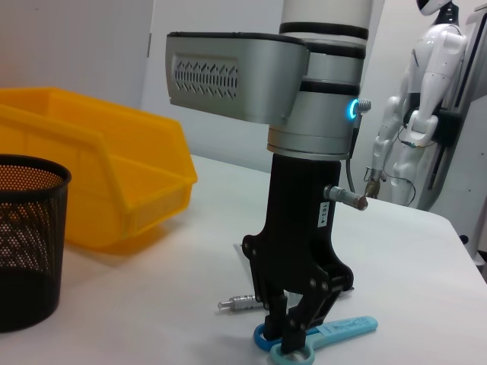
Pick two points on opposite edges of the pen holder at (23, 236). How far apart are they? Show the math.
Physical size ~ 12.4 cm
Opposite edges: (35, 158), (35, 324)
Size in the image = 324 - 158 = 166 px
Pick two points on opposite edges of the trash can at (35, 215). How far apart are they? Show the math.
Physical size ~ 12.4 cm
Opposite edges: (35, 157), (35, 323)
Size in the image = 323 - 157 = 166 px
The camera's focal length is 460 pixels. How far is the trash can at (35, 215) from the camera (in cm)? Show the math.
Depth = focal length * physical size / size in the image = 460 * 12.4 / 166 = 34.4 cm
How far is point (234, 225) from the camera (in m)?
0.58
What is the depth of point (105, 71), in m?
0.75
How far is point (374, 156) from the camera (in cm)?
238.0
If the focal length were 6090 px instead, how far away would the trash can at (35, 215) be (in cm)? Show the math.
Depth = focal length * physical size / size in the image = 6090 * 12.4 / 166 = 454.9 cm
